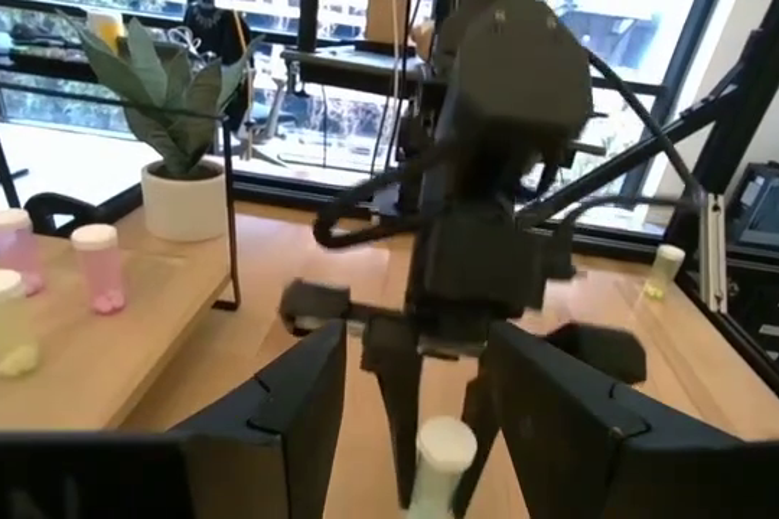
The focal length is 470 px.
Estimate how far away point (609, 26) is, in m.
2.81
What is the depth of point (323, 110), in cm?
310.4
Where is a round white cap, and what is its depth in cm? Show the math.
Location: (446, 441)
Edge pixels: (417, 444), (476, 444)
Apparent span = 476 − 417 = 59 px
Actual span ≈ 2.8 cm
Distance = focal length × actual span / apparent span = 470 × 2.8 / 59 = 22.3 cm
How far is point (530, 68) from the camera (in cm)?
20.1
